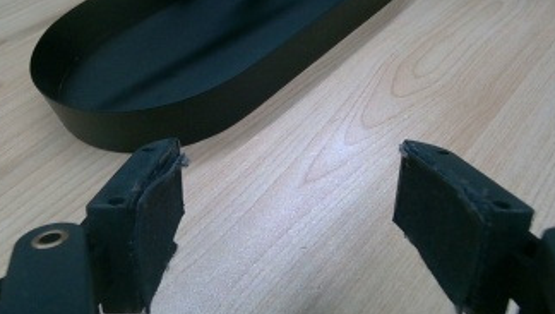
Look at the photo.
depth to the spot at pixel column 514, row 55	22 centimetres
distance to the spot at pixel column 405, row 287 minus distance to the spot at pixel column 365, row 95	-7 centimetres
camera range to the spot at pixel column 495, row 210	7 centimetres
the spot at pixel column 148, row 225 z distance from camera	8 centimetres
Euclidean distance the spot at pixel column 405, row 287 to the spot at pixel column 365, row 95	11 centimetres
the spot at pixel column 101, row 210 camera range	7 centimetres
